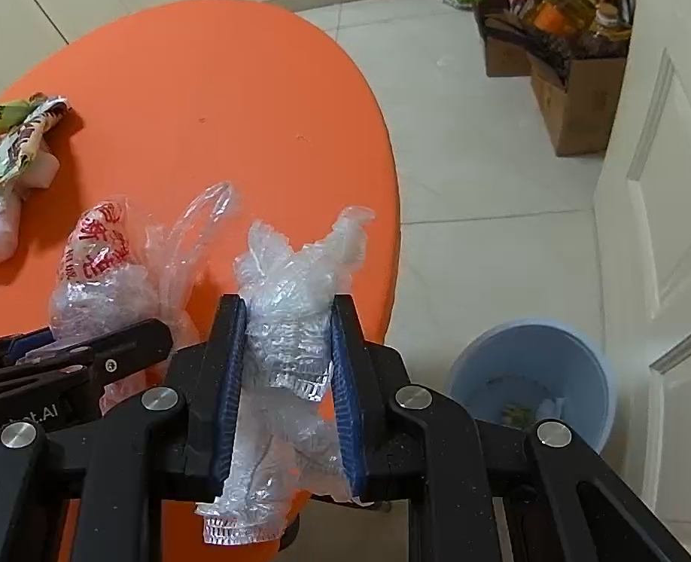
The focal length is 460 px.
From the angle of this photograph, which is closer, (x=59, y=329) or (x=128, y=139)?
(x=59, y=329)

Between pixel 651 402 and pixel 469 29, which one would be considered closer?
pixel 651 402

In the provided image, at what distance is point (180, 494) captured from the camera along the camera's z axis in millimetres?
73

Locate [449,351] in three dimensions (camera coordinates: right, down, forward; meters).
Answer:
(0.214, 0.148, 0.935)

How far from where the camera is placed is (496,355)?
2.365ft

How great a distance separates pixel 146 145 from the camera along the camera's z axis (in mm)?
291

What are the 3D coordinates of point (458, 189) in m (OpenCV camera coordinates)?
(0.274, -0.210, 1.077)

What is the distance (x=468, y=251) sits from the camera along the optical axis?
101.0cm

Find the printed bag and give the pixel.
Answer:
(106,259)

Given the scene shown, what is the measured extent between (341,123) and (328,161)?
0.029 m

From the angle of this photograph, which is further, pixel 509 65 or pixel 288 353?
pixel 509 65

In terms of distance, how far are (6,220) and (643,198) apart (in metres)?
0.819

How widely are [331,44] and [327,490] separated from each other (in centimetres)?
27.9

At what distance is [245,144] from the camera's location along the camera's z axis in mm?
267

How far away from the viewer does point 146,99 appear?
0.317 metres

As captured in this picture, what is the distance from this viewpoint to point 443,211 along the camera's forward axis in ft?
3.498

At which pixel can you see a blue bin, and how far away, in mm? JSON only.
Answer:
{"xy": [535, 380], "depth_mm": 797}

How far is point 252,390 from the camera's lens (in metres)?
0.127

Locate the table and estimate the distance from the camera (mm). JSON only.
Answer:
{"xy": [211, 86], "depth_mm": 302}

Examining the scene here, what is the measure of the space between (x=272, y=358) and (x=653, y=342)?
655 mm
